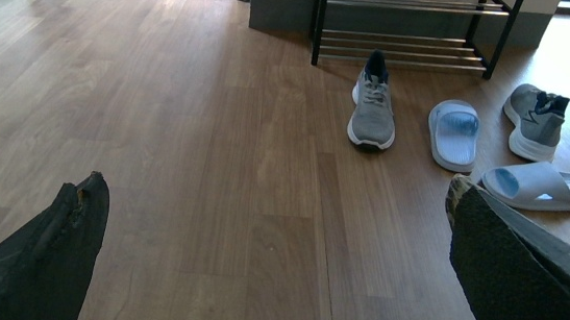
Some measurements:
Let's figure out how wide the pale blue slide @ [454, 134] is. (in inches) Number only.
3.8

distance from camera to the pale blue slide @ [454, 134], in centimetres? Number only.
86.0

